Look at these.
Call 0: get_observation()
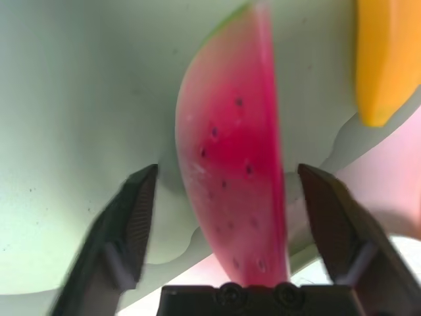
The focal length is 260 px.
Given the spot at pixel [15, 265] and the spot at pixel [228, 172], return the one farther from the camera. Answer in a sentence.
The spot at pixel [15, 265], it's more distant.
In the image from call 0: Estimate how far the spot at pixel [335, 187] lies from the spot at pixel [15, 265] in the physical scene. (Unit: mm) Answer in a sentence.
They're about 162mm apart.
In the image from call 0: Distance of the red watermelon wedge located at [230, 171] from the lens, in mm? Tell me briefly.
Somewhere near 94mm.
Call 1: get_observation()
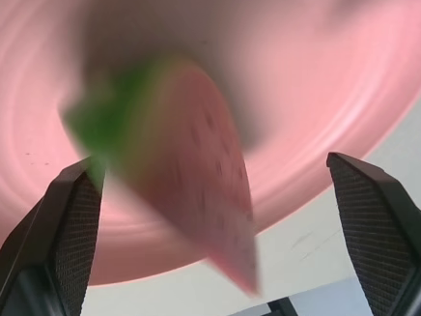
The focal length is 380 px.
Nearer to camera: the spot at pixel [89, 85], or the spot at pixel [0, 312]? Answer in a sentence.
The spot at pixel [0, 312] is closer to the camera.
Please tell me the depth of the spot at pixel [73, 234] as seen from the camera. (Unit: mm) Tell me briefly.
94mm from the camera.
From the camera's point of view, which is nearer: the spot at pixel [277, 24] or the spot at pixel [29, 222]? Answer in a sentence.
It's the spot at pixel [29, 222].
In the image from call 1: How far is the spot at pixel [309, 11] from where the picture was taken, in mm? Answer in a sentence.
I'd estimate 133mm.
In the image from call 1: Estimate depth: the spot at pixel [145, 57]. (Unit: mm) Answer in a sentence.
I'd say 124mm.
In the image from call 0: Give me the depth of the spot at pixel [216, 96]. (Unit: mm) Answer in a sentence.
It's roughly 94mm from the lens.
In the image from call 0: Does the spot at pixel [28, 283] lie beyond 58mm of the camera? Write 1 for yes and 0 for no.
1
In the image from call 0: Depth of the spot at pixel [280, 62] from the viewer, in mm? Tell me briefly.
127mm or so.
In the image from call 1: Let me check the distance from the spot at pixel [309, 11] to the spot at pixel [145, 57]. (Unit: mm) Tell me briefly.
~60mm
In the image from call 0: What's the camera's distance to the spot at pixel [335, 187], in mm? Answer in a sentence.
Its depth is about 95mm.
